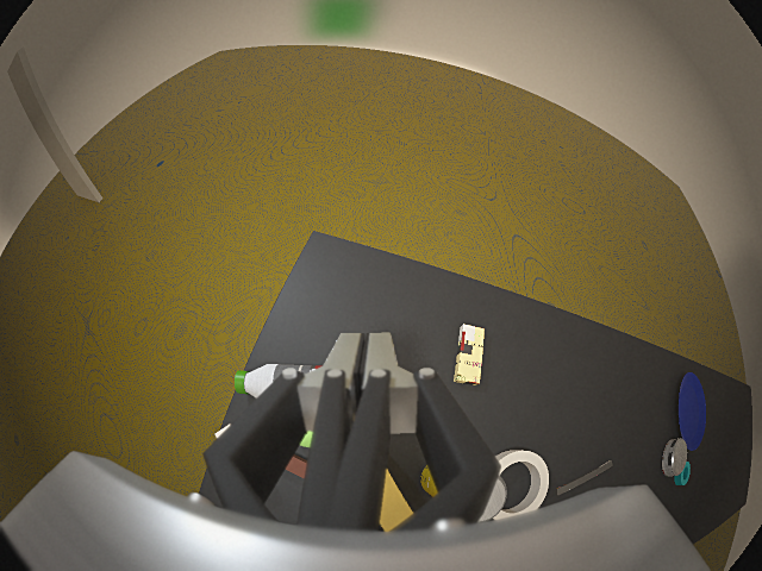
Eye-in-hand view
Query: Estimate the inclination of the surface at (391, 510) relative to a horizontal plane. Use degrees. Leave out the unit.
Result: 0
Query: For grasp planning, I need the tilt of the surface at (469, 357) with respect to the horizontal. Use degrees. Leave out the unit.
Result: 0
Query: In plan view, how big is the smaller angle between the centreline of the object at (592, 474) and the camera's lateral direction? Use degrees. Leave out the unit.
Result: 5
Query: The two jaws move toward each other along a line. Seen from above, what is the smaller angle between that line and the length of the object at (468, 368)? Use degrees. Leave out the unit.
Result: 77
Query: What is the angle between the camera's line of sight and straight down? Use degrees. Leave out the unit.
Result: 29
